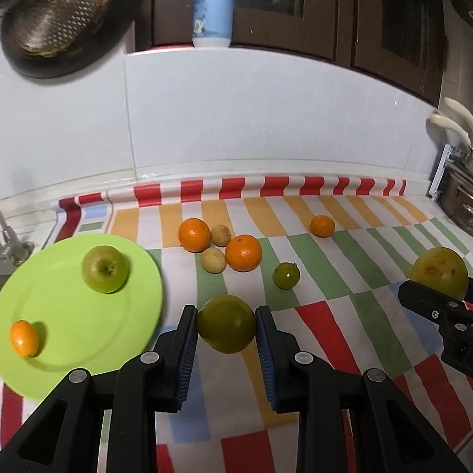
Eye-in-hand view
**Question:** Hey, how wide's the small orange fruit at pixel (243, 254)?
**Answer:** 1.6 inches

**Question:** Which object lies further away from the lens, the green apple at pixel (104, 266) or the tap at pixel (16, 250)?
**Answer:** The tap

